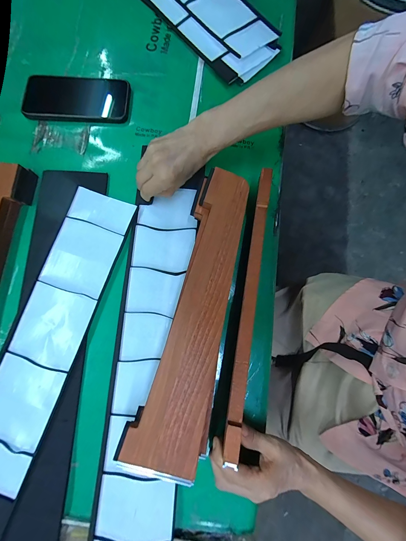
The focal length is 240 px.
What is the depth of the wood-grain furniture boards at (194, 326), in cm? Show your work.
Opposite edges: (242, 177), (150, 472)
Actual size across the line of sight ≈ 35.8 cm
Size in the image = √((242 − 150)² + (472 − 177)²) = 309 px
Distance from the camera = focal length × actual size ÷ size in the image = 240 × 35.8 ÷ 309 = 27.8 cm
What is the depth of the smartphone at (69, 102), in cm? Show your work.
Opposite edges: (23, 96), (129, 103)
Actual size across the line of sight ≈ 17.1 cm
Size in the image = √((129 − 23)² + (103 − 96)²) = 106 px
Distance from the camera = focal length × actual size ÷ size in the image = 240 × 17.1 ÷ 106 = 38.7 cm
